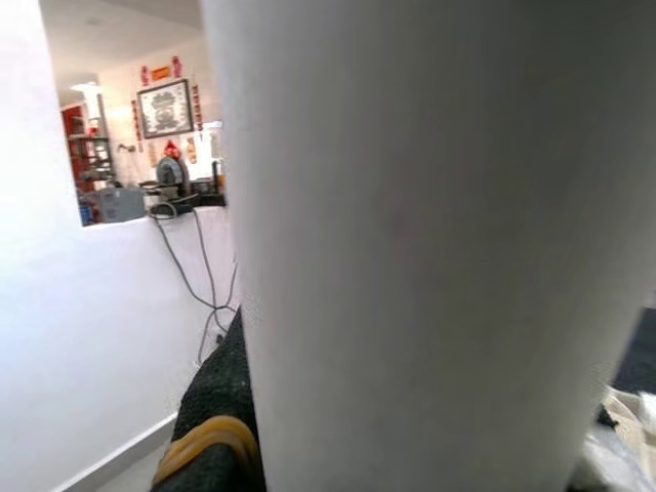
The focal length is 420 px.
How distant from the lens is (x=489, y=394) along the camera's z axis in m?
0.05

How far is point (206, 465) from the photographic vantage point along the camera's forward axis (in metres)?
0.06

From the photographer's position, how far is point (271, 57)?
0.05 metres

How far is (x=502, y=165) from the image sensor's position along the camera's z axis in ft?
0.14

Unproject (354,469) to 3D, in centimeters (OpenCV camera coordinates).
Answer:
(0.4, 3.3, 6.0)

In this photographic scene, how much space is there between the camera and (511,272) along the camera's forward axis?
48mm

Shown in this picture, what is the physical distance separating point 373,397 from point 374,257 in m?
0.02

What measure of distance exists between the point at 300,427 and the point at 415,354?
0.070 feet

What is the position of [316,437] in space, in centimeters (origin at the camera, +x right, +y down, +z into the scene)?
(-0.2, 2.8, 6.0)

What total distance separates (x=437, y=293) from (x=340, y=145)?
2.1 centimetres

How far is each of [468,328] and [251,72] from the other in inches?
1.58

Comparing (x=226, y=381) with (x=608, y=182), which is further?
(x=226, y=381)

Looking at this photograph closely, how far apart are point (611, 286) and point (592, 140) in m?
0.02

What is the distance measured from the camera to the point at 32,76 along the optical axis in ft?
3.17

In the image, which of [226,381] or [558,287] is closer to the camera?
[558,287]

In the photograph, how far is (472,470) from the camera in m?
0.06

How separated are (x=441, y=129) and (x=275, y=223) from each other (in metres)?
0.02

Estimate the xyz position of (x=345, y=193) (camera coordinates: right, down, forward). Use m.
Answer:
(0.002, -0.006, 0.048)

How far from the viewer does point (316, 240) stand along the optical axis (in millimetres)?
51

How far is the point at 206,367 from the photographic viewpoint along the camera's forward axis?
7.6cm
